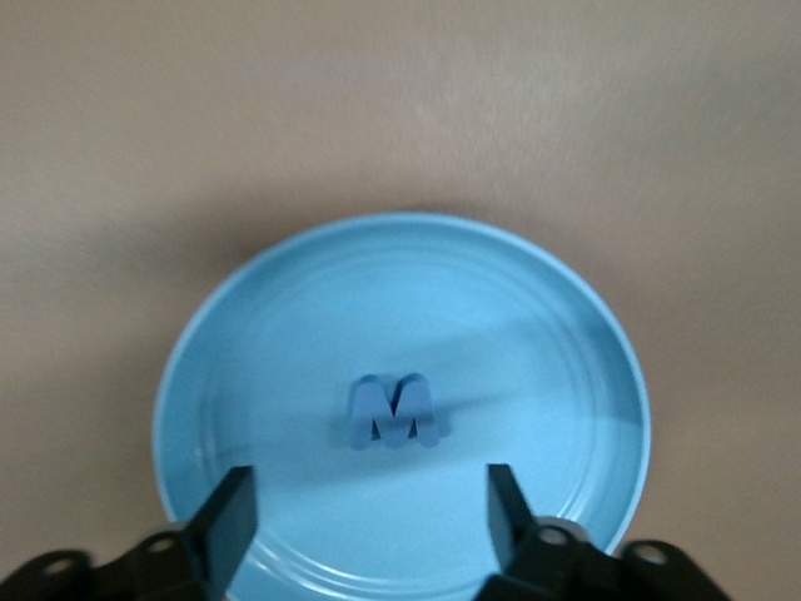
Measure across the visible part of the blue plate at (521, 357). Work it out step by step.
Actual span ≈ 19.0 cm
Opposite edges: (158, 406), (647, 406)
Apparent span = 647 − 158 = 489 px
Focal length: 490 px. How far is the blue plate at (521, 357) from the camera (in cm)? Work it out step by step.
Depth = focal length × actual span ÷ apparent span = 490 × 19.0 ÷ 489 = 19.0 cm
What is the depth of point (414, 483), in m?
0.216
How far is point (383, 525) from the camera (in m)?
0.220
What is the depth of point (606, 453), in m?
0.205
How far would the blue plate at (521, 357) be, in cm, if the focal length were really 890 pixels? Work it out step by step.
Depth = focal length × actual span ÷ apparent span = 890 × 19.0 ÷ 489 = 34.6 cm
